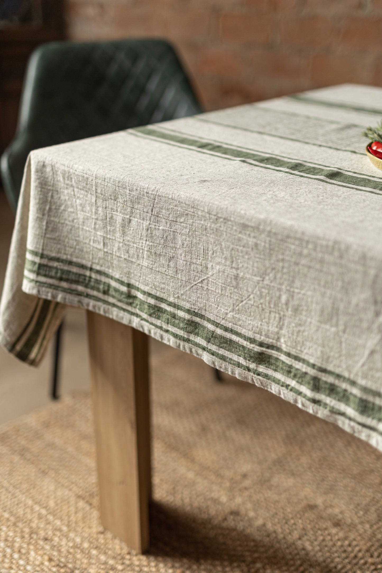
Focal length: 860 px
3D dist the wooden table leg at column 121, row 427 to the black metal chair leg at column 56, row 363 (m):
0.63
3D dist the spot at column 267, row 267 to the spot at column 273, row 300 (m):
0.06
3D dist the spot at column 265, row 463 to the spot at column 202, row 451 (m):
0.17
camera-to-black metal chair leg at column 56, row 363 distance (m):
2.44
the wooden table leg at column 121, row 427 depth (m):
1.87
